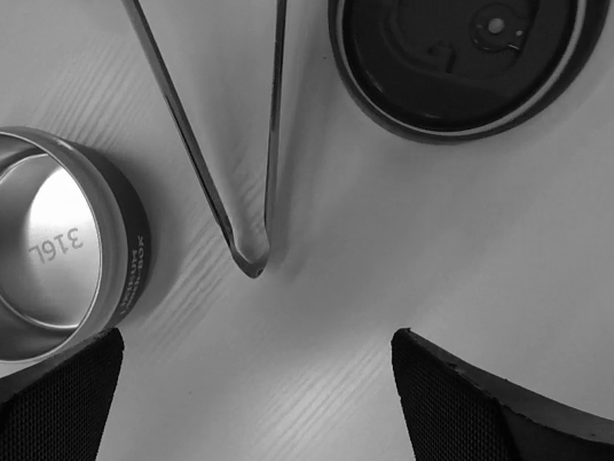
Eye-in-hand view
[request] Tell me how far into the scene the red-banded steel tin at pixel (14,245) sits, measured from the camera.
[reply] 25.8 cm
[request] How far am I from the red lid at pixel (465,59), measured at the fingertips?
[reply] 16.8 cm
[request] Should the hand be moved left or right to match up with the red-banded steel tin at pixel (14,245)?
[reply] Left
